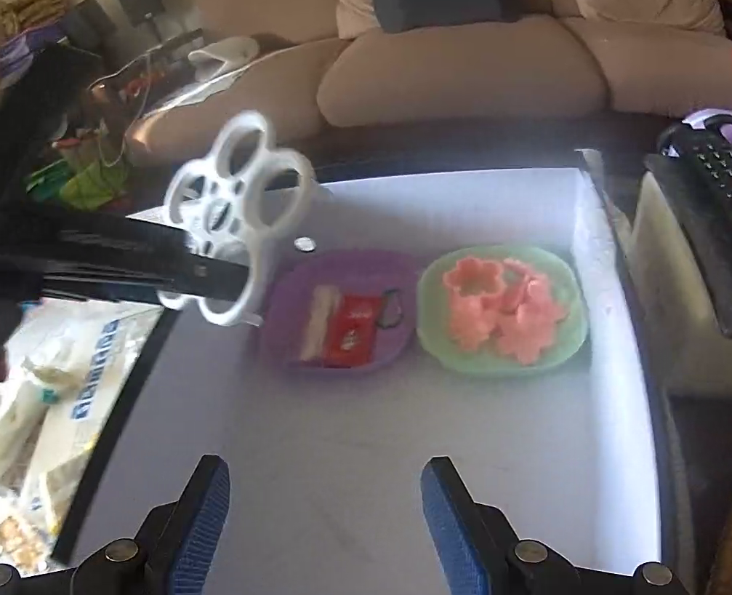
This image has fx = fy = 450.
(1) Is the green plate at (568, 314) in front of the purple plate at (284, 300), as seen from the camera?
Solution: yes
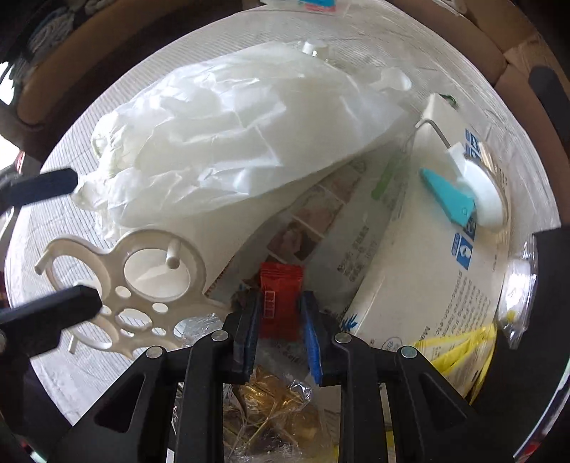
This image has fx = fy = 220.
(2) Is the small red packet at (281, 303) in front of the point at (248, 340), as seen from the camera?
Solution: no
